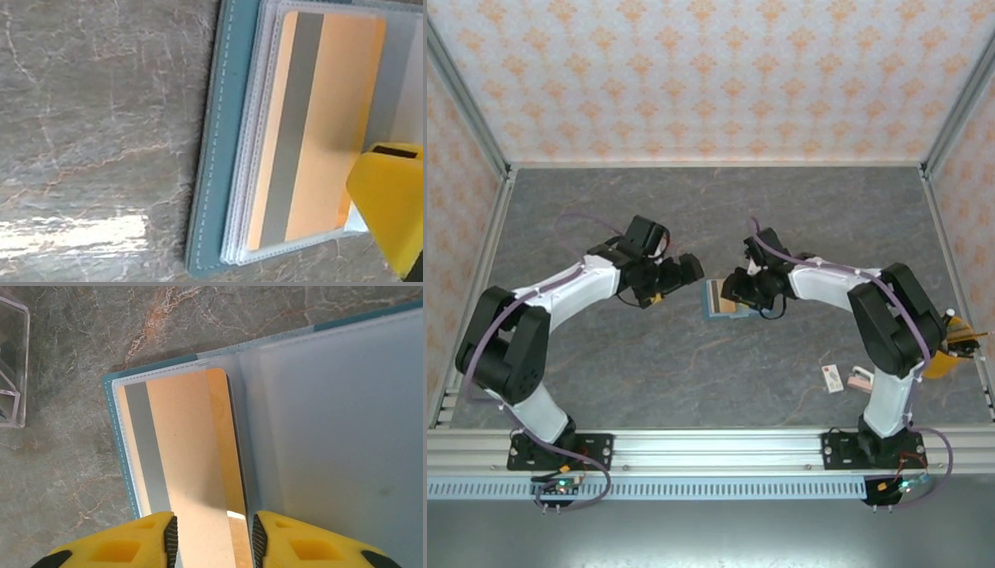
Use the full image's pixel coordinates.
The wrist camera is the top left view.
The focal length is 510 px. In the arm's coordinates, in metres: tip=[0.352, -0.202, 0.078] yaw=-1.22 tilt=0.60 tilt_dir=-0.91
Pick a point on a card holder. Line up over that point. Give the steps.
Card holder: pixel (208, 144)
Where the gripper would land: (68, 135)
Error right in the picture ≈ 0.045 m
Error up in the picture ≈ -0.012 m
Picture right, in the arm's axes = (cos(yaw), sin(yaw)) = (cos(-1.22), sin(-1.22)) = (0.344, -0.939)
Picture up, in the arm's axes = (-sin(yaw), cos(yaw)) = (0.939, 0.344)
Move = error right · picture right + error up · picture up = 0.045 · (0.344, -0.939) + (-0.012) · (0.939, 0.344) = (0.004, -0.046) m
Goal = tip + move = (0.352, -0.202) + (0.004, -0.046) = (0.356, -0.248) m
Length of the move = √(0.004² + (-0.046)²) = 0.046 m
Lined up already (within 0.02 m)? 0.046 ≥ 0.02, so no
